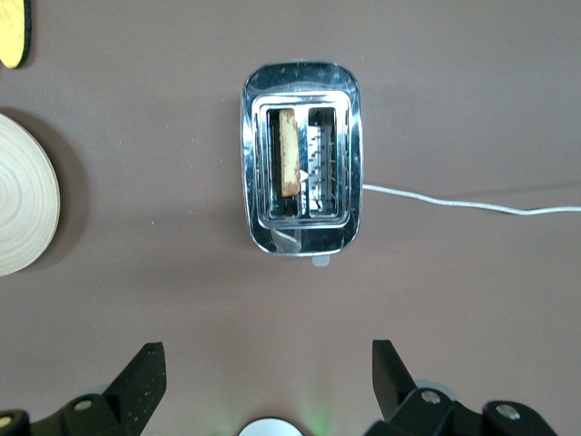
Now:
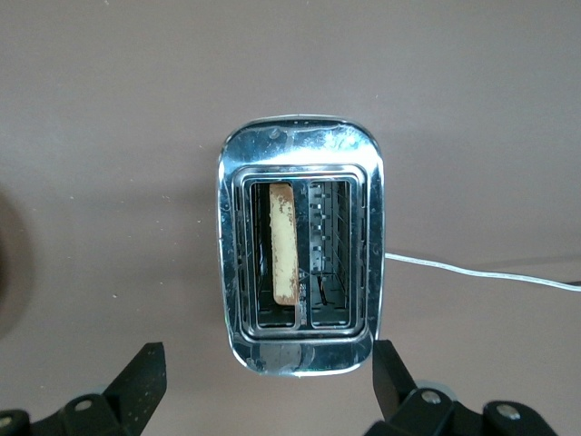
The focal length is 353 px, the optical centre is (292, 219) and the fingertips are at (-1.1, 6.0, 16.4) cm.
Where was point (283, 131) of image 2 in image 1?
[289, 70]
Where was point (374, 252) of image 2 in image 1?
[354, 159]
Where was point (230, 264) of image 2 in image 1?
[250, 168]
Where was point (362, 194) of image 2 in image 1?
[345, 117]
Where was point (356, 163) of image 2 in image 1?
[341, 93]
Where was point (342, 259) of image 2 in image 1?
[333, 174]
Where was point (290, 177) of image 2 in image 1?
[294, 105]
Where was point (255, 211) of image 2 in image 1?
[269, 133]
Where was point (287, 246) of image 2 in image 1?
[292, 145]
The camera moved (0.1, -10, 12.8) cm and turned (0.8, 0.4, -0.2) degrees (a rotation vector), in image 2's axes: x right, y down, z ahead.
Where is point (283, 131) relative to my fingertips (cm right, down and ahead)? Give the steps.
Same point in image 1: (289, 70)
Lens distortion: small
Corrected for the turn = (289, 70) rotated by (-0.8, -0.4, 0.2) degrees = (287, 76)
Disparity in y = 76 - 131 = -55 px
Pixels from centre = 76 - 219 = -143 px
Depth = (focal length · move down - pixels from centre · move ahead) / disparity = (353 · (-10) - (-143) · 12.8) / (-55) = (-3530 - (-1830.4)) / (-55) = -1699.6 / (-55) = 30.9 cm
Right of the camera = (x - centre x) · depth / focal length = (283 - 292) · 30.9 / 353 = -0.8 cm
Down from the camera = (y - centre y) · depth / focal length = (131 - 219) · 30.9 / 353 = -7.7 cm
Offset = (right, down, depth) - fingertips = (-0.8, -7.7, 30.9) - (-1.1, 6.0, 16.4) = (0.3, -13.7, 14.5) cm
Would closing now pinch that exact spot? no
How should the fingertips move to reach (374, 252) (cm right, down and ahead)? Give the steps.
Same point in image 1: (354, 159)
Lens distortion: small
Corrected for the turn = (354, 159) rotated by (-0.8, -0.4, 0.2) degrees = (352, 164)
Disparity in y = 164 - 252 = -88 px
Pixels from centre = 164 - 219 = -55 px
Depth = (focal length · move down - pixels from centre · move ahead) / disparity = (353 · (-10) - (-55) · 12.8) / (-88) = (-3530 - (-704)) / (-88) = -2826 / (-88) = 32.1 cm
Right of the camera = (x - centre x) · depth / focal length = (374 - 292) · 32.1 / 353 = 7.5 cm
Down from the camera = (y - centre y) · depth / focal length = (252 - 219) · 32.1 / 353 = 3.0 cm
Offset = (right, down, depth) - fingertips = (7.5, 3.0, 32.1) - (-1.1, 6.0, 16.4) = (8.6, -3.0, 15.7) cm
Would closing now pinch that exact spot? no
